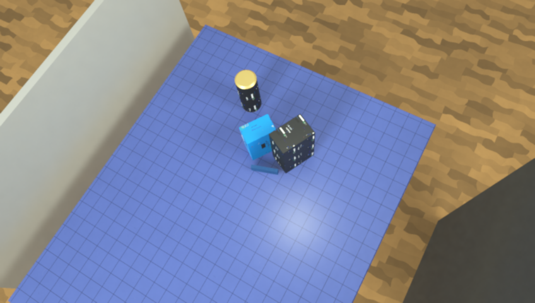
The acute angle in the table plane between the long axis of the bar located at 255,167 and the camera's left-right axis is 12 deg.
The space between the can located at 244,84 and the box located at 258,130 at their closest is 0.073m.
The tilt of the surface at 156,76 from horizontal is 90 deg.
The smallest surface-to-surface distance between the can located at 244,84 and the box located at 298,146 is 0.130m.
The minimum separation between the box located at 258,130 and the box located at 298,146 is 0.010m.
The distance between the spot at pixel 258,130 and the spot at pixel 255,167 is 0.111m.
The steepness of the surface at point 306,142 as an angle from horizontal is 89 deg.
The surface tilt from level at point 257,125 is 0 deg.
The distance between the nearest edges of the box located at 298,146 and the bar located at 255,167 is 0.012m.
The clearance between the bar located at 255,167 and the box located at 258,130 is 0.018m.
